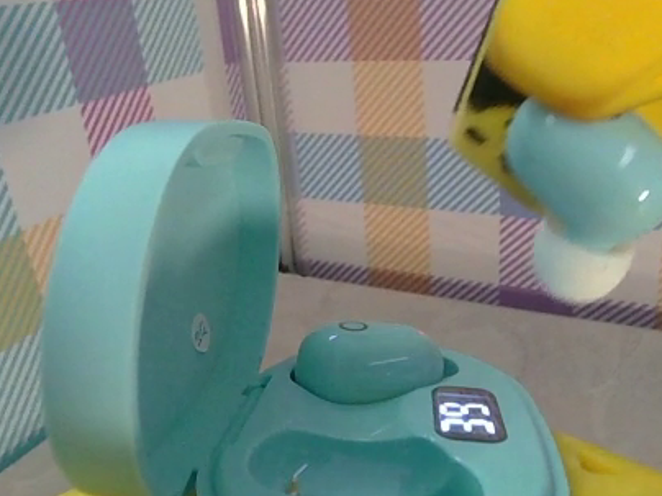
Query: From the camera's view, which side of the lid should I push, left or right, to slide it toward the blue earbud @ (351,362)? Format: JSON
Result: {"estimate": "left"}
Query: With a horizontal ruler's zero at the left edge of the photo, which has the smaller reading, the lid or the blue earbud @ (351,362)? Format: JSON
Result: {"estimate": "the lid"}
